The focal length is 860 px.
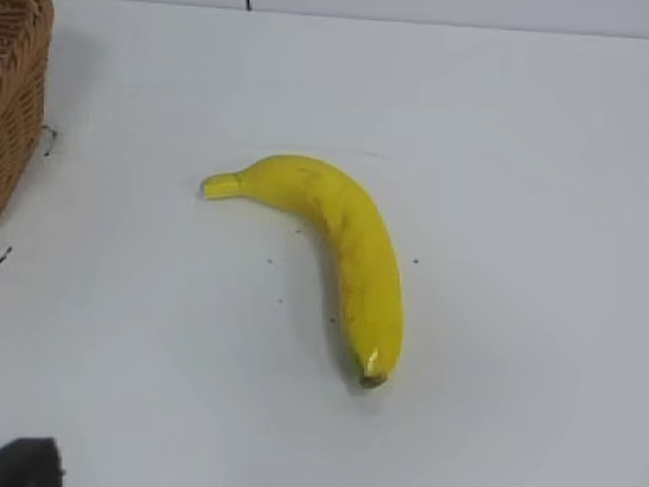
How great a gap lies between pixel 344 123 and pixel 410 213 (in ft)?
0.340

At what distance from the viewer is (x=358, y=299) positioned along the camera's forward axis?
1.439ft

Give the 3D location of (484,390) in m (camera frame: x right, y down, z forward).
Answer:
(0.081, 0.074, 0.430)

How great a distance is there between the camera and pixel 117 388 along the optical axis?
1.444 ft

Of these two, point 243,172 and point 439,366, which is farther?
point 243,172

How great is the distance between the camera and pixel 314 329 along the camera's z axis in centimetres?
46.5

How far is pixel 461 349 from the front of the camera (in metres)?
0.450

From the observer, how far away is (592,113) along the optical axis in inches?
23.71

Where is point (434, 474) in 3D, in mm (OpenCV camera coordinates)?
(51, 107, 395)

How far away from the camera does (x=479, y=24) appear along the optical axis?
0.693 m

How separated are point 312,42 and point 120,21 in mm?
158

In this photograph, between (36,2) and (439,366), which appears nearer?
(439,366)

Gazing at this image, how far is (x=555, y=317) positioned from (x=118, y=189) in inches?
11.07

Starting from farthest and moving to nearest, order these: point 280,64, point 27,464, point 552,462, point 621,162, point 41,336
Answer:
1. point 280,64
2. point 621,162
3. point 41,336
4. point 552,462
5. point 27,464

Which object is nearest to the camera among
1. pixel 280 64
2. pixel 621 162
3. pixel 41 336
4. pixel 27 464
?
pixel 27 464

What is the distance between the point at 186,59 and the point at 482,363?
1.166ft

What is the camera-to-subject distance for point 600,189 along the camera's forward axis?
54.0 cm

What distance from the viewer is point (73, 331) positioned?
47.0cm

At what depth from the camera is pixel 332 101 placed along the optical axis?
62.1 centimetres

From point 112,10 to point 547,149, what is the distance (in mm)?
376

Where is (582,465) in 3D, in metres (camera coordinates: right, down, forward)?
(0.120, 0.104, 0.395)

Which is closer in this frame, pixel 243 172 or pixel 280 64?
pixel 243 172

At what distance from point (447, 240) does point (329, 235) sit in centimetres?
7.4
